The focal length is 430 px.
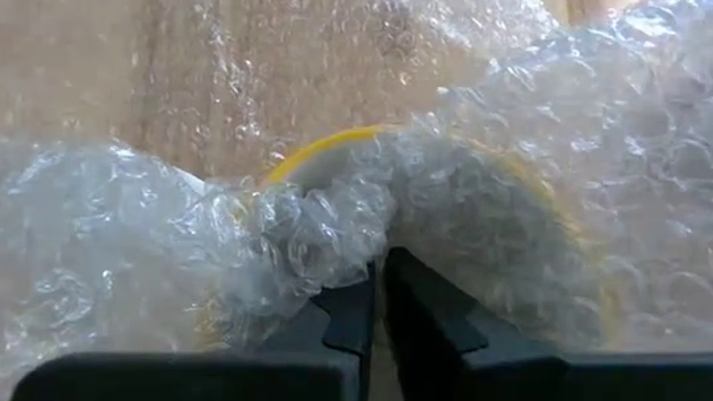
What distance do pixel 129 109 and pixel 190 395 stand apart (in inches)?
5.90

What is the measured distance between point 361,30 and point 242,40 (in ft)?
0.157

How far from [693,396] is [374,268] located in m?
0.061

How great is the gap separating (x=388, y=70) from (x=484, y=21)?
0.048m

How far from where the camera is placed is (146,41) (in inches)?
6.41

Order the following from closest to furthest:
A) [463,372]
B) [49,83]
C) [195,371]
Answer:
[195,371] < [463,372] < [49,83]

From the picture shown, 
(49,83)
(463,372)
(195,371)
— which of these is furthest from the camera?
(49,83)

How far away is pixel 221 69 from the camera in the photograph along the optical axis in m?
0.165

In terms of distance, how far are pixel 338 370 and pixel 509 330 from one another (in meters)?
0.039

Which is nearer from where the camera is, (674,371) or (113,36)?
(674,371)

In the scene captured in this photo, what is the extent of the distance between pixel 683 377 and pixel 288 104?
0.148 meters

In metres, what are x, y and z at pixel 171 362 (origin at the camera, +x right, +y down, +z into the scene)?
(-0.015, 0.013, 0.035)

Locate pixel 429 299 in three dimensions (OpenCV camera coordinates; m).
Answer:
(0.013, 0.017, 0.075)

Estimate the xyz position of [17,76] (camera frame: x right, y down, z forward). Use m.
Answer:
(-0.125, -0.045, 0.153)

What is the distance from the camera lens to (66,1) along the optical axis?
0.160 metres

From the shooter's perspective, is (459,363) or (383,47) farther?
(383,47)

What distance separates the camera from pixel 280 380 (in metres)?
0.035

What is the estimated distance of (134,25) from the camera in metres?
0.163

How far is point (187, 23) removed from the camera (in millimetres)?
166

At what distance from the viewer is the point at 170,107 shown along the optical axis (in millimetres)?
160

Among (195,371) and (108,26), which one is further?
(108,26)

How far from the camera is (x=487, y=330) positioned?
0.065m

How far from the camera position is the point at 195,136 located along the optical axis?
0.159 m
